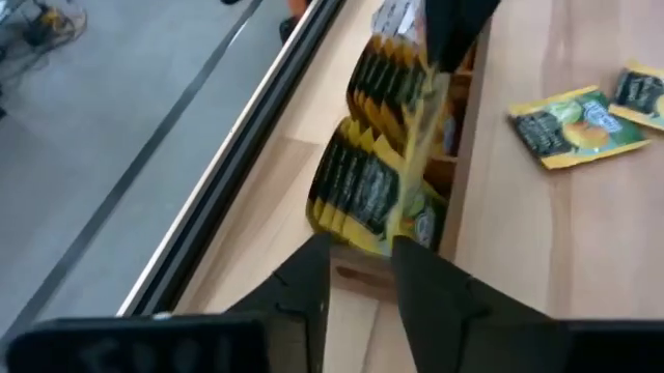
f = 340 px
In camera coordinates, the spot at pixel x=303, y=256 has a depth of 0.3 ft.
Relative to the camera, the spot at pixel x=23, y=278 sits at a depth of 4.2 ft.
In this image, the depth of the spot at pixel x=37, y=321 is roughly 3.9 ft.
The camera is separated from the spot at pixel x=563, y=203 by 0.7 ft.
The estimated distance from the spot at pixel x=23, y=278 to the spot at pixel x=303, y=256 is 5.7 ft.
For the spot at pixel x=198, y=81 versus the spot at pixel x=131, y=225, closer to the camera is the spot at pixel x=131, y=225.
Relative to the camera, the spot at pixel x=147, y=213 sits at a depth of 4.4 ft.
